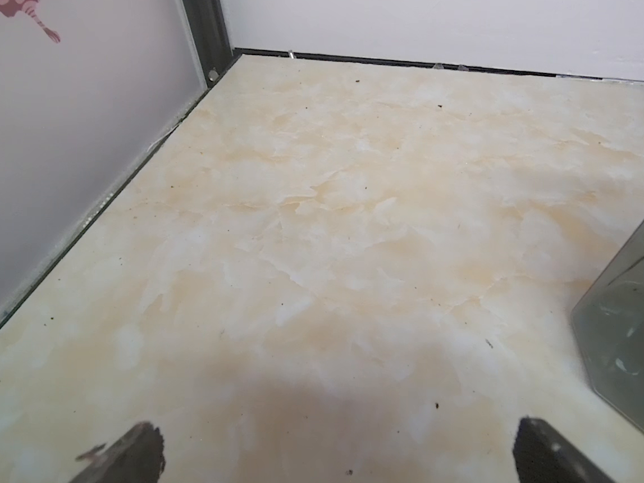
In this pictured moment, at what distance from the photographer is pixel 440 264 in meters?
0.228

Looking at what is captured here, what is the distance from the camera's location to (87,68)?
12.35 inches

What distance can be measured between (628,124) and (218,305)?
35.2 cm

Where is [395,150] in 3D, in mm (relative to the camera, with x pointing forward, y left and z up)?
(302, -61, 70)

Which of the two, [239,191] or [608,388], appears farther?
[239,191]

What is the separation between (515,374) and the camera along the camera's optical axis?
18.3 centimetres

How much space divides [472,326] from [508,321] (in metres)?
0.020

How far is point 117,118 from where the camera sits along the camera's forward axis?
34.6 cm

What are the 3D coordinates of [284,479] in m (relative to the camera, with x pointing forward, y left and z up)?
(0.163, 0.015, -0.095)

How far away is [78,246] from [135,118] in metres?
0.158

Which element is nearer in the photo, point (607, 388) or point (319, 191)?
point (607, 388)

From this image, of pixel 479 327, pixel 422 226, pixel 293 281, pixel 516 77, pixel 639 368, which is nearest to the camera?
pixel 639 368

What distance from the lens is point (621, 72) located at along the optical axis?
1.215 feet

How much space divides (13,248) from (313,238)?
0.727 ft

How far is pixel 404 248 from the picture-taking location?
23.7cm

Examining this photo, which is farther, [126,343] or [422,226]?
[422,226]

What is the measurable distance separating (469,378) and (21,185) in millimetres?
324

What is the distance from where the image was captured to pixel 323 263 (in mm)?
234

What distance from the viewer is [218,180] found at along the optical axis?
0.290 meters

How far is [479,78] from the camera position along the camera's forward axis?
14.48 inches

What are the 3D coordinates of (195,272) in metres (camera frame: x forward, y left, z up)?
(0.236, 0.077, -0.017)

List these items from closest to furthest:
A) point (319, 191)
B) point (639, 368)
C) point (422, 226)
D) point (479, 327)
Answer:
point (639, 368)
point (479, 327)
point (422, 226)
point (319, 191)

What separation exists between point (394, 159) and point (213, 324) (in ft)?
0.581
